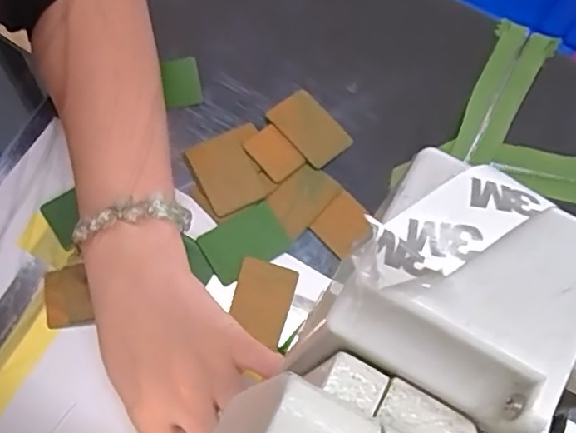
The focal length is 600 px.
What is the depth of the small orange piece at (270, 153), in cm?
38.9
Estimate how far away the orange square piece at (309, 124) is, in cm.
39.7
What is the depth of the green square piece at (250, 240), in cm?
37.3
